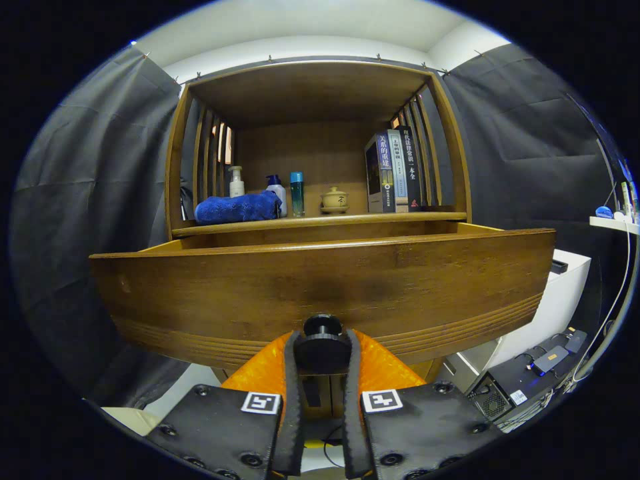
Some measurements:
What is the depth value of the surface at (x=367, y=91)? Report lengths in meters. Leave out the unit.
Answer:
0.421
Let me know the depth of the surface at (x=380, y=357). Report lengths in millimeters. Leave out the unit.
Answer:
99
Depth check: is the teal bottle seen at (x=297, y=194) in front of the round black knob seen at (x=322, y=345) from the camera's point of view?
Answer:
Nope
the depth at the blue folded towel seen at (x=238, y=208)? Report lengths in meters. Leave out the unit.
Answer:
0.406
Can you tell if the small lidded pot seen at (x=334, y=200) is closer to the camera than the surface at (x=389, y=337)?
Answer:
Nope
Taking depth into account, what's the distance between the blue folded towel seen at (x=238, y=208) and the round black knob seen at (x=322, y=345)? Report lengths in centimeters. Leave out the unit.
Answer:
36.8
